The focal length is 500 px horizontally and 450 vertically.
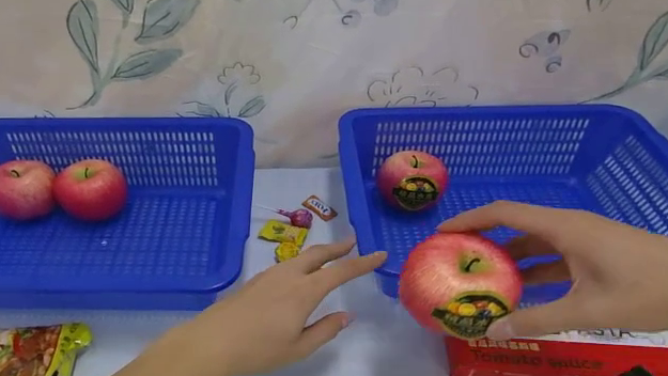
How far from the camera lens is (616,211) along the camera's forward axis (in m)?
0.626

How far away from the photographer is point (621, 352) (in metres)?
0.468

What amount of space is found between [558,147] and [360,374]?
413mm

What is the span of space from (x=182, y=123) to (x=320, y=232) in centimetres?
22.1

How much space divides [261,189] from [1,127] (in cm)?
32.9

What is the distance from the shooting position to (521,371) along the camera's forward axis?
0.454 m

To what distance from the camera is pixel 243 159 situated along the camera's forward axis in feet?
1.750

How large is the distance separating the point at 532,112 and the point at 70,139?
0.565m

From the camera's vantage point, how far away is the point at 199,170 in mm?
619

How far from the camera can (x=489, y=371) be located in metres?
0.453

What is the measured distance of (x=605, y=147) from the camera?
0.655m

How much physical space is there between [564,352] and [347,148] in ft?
0.972

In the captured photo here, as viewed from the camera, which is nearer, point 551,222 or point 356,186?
point 551,222

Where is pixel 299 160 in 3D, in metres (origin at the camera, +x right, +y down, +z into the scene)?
(-0.048, -0.040, 0.674)

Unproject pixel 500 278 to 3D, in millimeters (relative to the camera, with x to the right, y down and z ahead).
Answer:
(108, 67, 345)

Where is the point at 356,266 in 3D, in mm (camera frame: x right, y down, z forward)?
(17, 67, 391)

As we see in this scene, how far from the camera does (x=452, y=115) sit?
2.120 feet

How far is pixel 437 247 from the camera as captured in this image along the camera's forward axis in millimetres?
361

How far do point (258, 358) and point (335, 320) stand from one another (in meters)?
0.088
